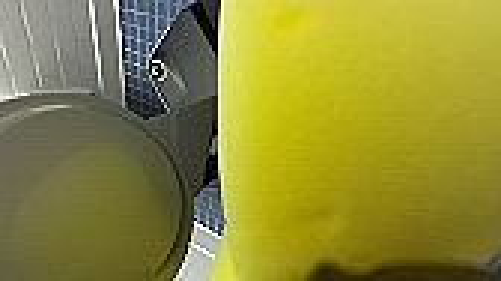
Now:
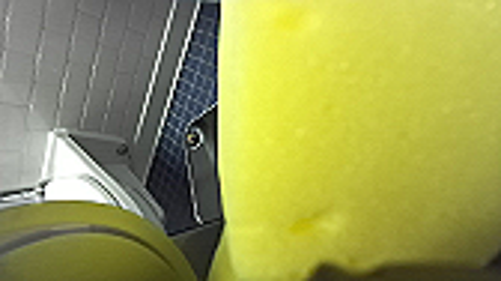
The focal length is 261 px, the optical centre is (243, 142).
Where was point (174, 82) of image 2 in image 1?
[116, 14]
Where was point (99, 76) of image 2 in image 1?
[36, 28]
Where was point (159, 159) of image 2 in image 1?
[132, 99]
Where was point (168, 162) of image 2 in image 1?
[142, 99]
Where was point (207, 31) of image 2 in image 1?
out of view
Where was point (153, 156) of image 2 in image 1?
[125, 97]
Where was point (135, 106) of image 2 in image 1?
[87, 51]
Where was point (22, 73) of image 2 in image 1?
out of view
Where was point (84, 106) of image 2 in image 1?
[36, 64]
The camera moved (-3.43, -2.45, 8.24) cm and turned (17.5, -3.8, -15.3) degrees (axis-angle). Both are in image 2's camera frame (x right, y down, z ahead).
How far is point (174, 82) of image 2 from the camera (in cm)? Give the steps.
Match in image 1: (116, 14)
Lens distortion: small
Without the rotation = (116, 14) rotated by (-17.5, 3.8, 15.3) degrees = (172, 81)
Parallax in x = 172 - 174 = -2 px, too small to triangulate
Depth ~ 113.5 cm
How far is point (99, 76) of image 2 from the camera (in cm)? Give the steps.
Match in image 1: (36, 28)
Lens distortion: small
Without the rotation = (36, 28) rotated by (-17.5, 3.8, 15.3) degrees = (103, 76)
Parallax in x = 103 - 99 = 4 px, too small to triangulate
Depth ~ 93.1 cm
